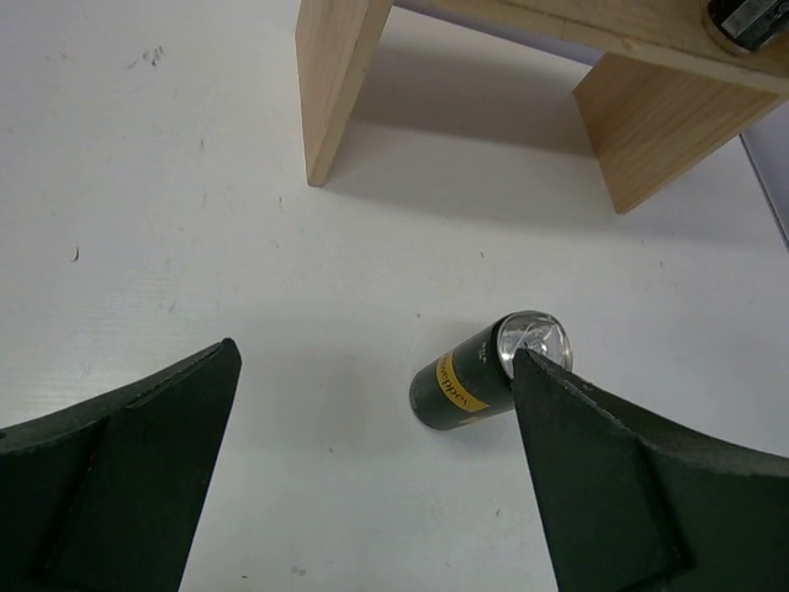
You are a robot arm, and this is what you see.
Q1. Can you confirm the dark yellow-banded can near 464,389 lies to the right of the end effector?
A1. yes

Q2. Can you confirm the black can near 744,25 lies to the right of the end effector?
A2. yes

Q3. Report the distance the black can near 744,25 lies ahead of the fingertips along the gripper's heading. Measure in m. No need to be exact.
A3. 0.32m

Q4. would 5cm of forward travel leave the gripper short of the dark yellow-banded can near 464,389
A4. yes

